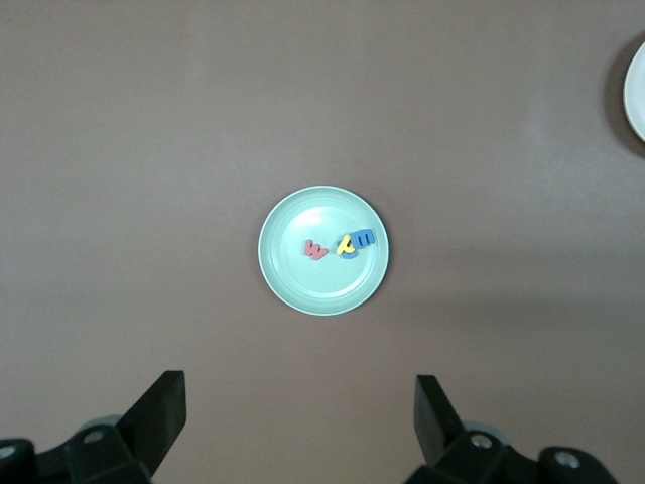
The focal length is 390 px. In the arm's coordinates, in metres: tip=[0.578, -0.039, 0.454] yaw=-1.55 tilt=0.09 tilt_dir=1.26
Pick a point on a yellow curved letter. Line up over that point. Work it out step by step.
Yellow curved letter: at (345, 243)
Going straight down, the gripper lands at: (344, 268)
Error right in the picture ≈ 0.003 m
Error up in the picture ≈ 0.040 m
Picture right, in the arm's axes = (cos(yaw), sin(yaw)) = (cos(-1.55), sin(-1.55)) = (0.021, -1.000)
Picture up, in the arm's axes = (-sin(yaw), cos(yaw)) = (1.000, 0.021)
Move = error right × picture right + error up × picture up = 0.003 × (0.021, -1.000) + 0.040 × (1.000, 0.021) = (0.040, -0.002) m
New position = tip + move = (0.578, -0.039) + (0.040, -0.002) = (0.618, -0.041) m
Length of the move = √(0.040² + (-0.002)²) = 0.040 m
Lined up before moving (within 0.02 m)? 0.040 ≥ 0.02, so no
